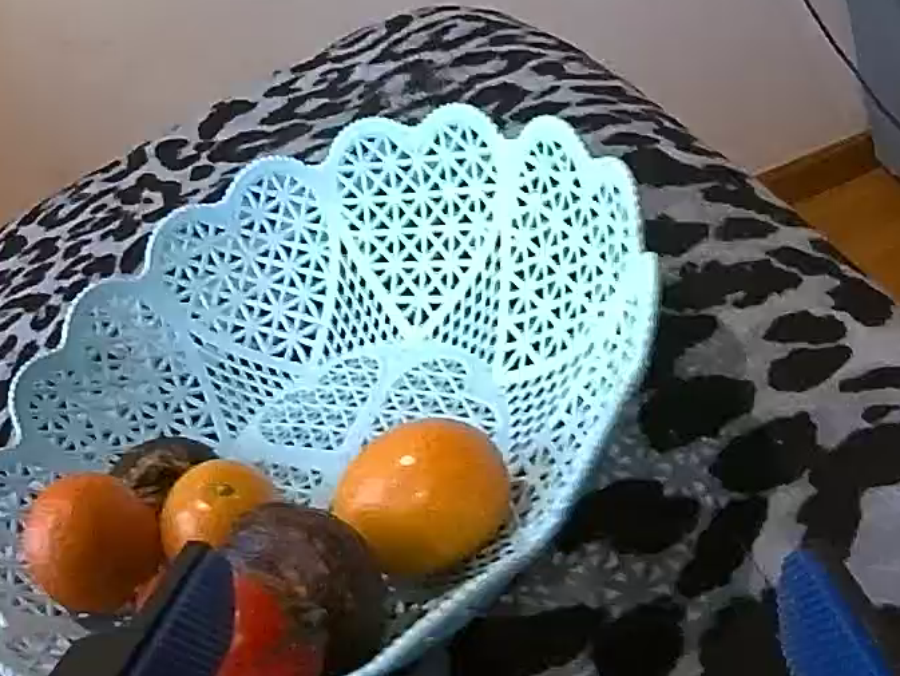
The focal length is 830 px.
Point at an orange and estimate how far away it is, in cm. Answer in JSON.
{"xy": [423, 495], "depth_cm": 18.6}
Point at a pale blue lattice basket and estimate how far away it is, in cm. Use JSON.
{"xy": [452, 265], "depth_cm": 27.8}
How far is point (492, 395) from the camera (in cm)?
24.9
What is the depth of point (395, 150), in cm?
28.3
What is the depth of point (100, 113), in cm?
118.5
